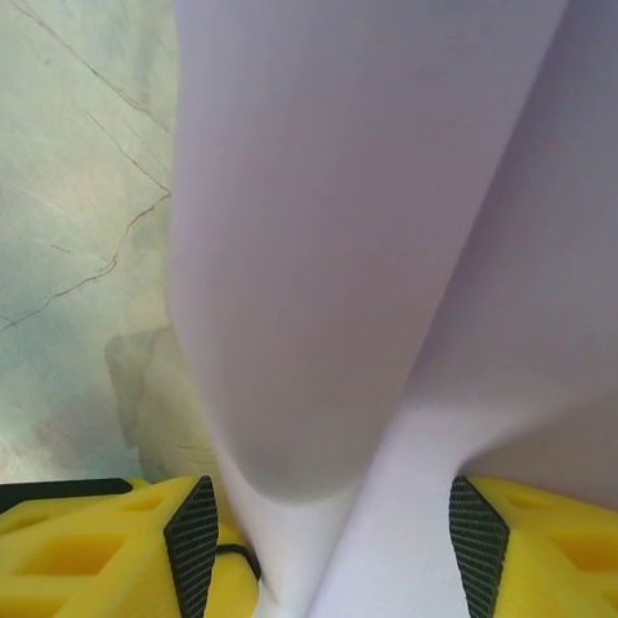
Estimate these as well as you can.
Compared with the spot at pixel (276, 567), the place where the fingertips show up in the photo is higher.
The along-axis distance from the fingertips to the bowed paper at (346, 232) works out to 0.4 in.
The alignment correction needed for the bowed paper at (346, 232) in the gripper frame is 0.1 in right and 1.9 in up.
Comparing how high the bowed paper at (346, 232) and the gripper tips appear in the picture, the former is higher.
